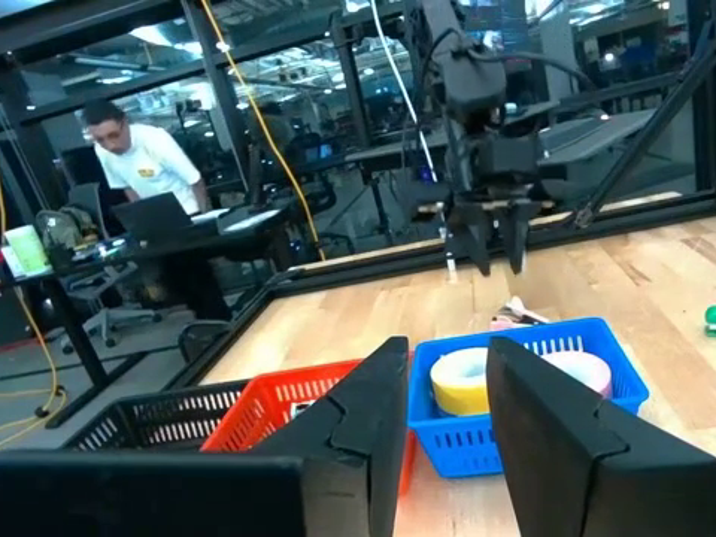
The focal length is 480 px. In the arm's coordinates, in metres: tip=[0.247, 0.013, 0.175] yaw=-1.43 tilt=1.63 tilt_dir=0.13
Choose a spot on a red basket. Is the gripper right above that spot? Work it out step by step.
Red basket: pixel (258, 415)
Going straight down, the gripper lands: below the image
Gap right in the image ≈ -0.170 m
Gap up in the image ≈ 0.261 m
Image right, in the arm's axes = (cos(yaw), sin(yaw)) = (cos(-1.43), sin(-1.43)) = (0.140, -0.990)
Image up, in the arm's axes = (-sin(yaw), cos(yaw)) = (0.990, 0.140)
Move = gap right × image right + gap up × image up = -0.170 × (0.140, -0.990) + 0.261 × (0.990, 0.140) = (0.235, 0.205) m
Target = tip + move = (0.247, 0.013) + (0.235, 0.205) = (0.482, 0.218) m
Distance to move = √(0.235² + 0.205²) = 0.312 m
Lined up (within 0.02 m)? 0.312 ≥ 0.02, so no
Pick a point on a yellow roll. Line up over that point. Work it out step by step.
Yellow roll: pixel (458, 372)
Going straight down, the gripper lands: below the image
Gap right in the image ≈ 0.005 m
Gap up in the image ≈ 0.234 m
Image right, in the arm's axes = (cos(yaw), sin(yaw)) = (cos(-1.43), sin(-1.43)) = (0.140, -0.990)
Image up, in the arm's axes = (-sin(yaw), cos(yaw)) = (0.990, 0.140)
Move = gap right × image right + gap up × image up = 0.005 × (0.140, -0.990) + 0.234 × (0.990, 0.140) = (0.232, 0.028) m
Target = tip + move = (0.247, 0.013) + (0.232, 0.028) = (0.479, 0.041) m
Distance to move = √(0.232² + 0.028²) = 0.234 m
Lined up before the move (within 0.02 m)? 0.234 ≥ 0.02, so no
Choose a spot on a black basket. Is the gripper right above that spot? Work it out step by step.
Black basket: pixel (166, 419)
Going straight down, the gripper lands: below the image
Gap right in the image ≈ -0.273 m
Gap up in the image ≈ 0.294 m
Image right, in the arm's axes = (cos(yaw), sin(yaw)) = (cos(-1.43), sin(-1.43)) = (0.140, -0.990)
Image up, in the arm's axes = (-sin(yaw), cos(yaw)) = (0.990, 0.140)
Move = gap right × image right + gap up × image up = -0.273 × (0.140, -0.990) + 0.294 × (0.990, 0.140) = (0.253, 0.311) m
Target = tip + move = (0.247, 0.013) + (0.253, 0.311) = (0.500, 0.324) m
Distance to move = √(0.253² + 0.311²) = 0.401 m
Lined up (within 0.02 m)? 0.401 ≥ 0.02, so no
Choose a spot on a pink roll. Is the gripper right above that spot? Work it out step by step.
Pink roll: pixel (581, 364)
Going straight down, the gripper lands: below the image
Gap right in the image ≈ 0.090 m
Gap up in the image ≈ 0.209 m
Image right, in the arm's axes = (cos(yaw), sin(yaw)) = (cos(-1.43), sin(-1.43)) = (0.140, -0.990)
Image up, in the arm's axes = (-sin(yaw), cos(yaw)) = (0.990, 0.140)
Move = gap right × image right + gap up × image up = 0.090 × (0.140, -0.990) + 0.209 × (0.990, 0.140) = (0.220, -0.060) m
Target = tip + move = (0.247, 0.013) + (0.220, -0.060) = (0.467, -0.047) m
Distance to move = √(0.220² + (-0.060)²) = 0.228 m
Lined up (within 0.02 m)? 0.228 ≥ 0.02, so no
